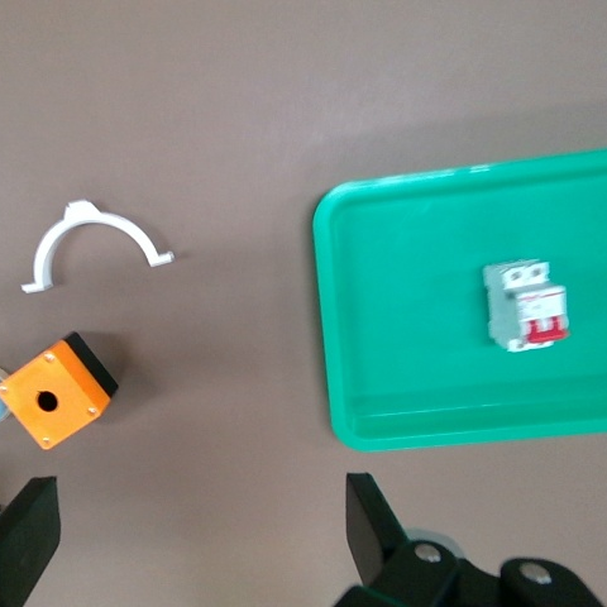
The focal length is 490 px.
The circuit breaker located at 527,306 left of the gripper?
no
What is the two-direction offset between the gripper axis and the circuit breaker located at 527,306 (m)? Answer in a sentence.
The sideways and vertical offset from the gripper's axis to the circuit breaker located at 527,306 is 0.257 m right and 0.031 m up.
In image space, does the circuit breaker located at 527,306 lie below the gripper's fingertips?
No.
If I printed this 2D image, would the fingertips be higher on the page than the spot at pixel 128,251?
No.
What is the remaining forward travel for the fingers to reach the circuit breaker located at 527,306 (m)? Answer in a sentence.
The approach-axis offset between the TCP and the circuit breaker located at 527,306 is 0.242 m.
